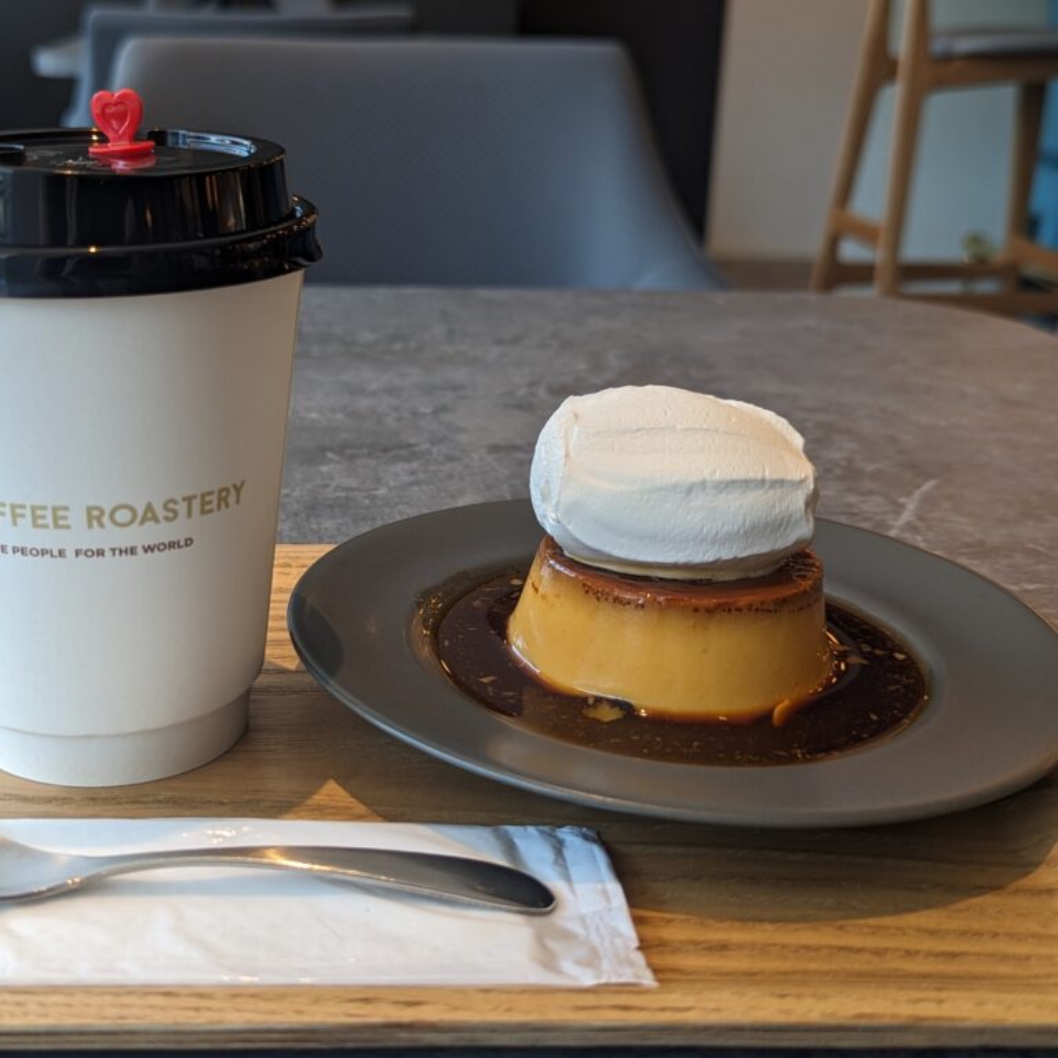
camera range to the white paper coffee cup at (x=97, y=509): 429 millimetres
d(the black plastic lid at (x=80, y=218), the white paper coffee cup at (x=97, y=509)): 59 millimetres
